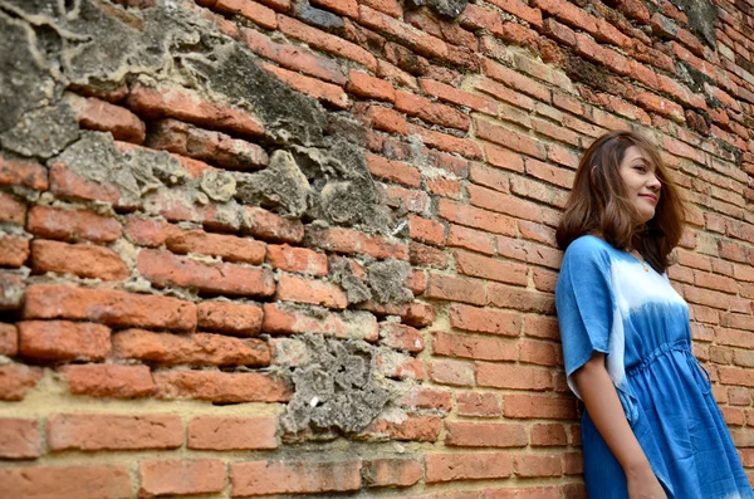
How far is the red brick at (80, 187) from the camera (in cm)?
182.8
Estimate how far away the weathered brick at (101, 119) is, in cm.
192.3
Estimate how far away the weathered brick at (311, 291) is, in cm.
218.6
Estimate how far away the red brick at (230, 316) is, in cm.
201.6
